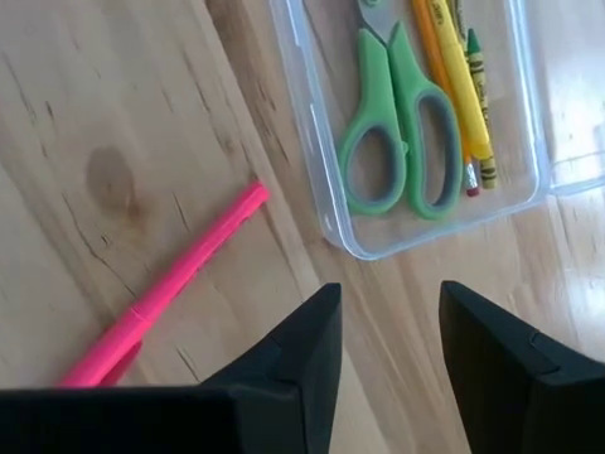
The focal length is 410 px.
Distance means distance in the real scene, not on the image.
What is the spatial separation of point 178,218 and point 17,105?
2.79 inches

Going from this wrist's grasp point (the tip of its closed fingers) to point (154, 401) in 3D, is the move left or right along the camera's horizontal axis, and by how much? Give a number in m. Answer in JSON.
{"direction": "left", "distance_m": 0.035}

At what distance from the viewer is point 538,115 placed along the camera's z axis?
25.4cm

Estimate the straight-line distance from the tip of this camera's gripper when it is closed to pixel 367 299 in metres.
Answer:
0.116

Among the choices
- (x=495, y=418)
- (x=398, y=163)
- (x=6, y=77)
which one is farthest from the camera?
(x=398, y=163)

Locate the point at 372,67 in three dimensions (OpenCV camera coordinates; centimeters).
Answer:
(3.5, -7.9, 20.2)

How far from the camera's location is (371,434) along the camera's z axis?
0.226 metres

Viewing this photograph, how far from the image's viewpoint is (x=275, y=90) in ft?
0.648

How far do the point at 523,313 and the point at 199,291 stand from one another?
207mm

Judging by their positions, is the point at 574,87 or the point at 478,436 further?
the point at 574,87

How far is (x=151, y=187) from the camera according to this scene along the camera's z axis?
0.183 metres

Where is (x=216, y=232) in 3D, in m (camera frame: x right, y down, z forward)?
(-0.038, 0.003, 0.188)

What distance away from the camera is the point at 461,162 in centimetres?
22.5

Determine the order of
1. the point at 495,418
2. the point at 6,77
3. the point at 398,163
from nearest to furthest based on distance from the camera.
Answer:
1. the point at 495,418
2. the point at 6,77
3. the point at 398,163

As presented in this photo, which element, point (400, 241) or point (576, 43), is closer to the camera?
point (400, 241)

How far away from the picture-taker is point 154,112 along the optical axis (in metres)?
0.181

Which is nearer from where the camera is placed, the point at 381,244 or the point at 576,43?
the point at 381,244

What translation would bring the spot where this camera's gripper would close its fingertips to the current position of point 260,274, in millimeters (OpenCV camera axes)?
(-42, 3, 93)

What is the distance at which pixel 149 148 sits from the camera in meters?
0.182

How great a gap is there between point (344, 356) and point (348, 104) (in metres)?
0.132

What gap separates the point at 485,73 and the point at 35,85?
0.225 m

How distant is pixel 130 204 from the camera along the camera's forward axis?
0.181 meters

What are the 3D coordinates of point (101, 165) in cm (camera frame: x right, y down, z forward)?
(-8.1, -2.5, 17.7)

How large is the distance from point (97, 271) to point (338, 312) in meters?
0.126

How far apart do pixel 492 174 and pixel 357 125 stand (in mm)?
90

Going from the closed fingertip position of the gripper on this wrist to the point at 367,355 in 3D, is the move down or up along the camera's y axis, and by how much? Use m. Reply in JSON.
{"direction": "down", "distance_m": 0.051}

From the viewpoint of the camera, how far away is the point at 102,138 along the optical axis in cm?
17.6
